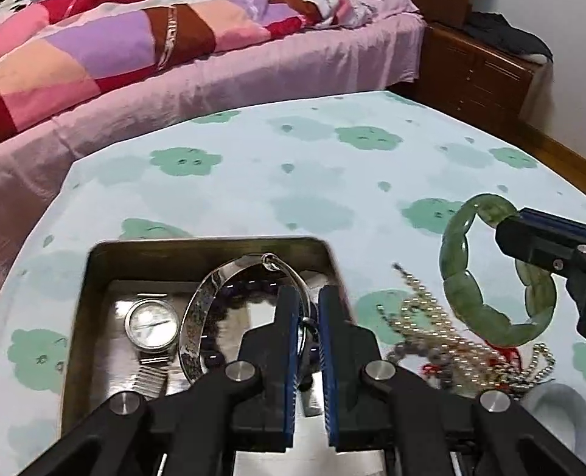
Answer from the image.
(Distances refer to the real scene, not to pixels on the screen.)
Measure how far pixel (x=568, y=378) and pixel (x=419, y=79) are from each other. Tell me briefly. About 1.62 m.
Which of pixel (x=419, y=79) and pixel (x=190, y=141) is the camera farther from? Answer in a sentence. It's pixel (x=419, y=79).
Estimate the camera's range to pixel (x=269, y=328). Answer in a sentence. Its depth is about 0.10 m.
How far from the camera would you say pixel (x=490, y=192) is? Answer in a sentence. The camera is 0.34 m from pixel (x=490, y=192).
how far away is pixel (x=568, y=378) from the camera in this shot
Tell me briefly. 0.21 m from the camera.
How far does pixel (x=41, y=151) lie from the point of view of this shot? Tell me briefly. Looks like 0.61 m.
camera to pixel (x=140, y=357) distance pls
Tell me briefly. Close to 0.20 m.
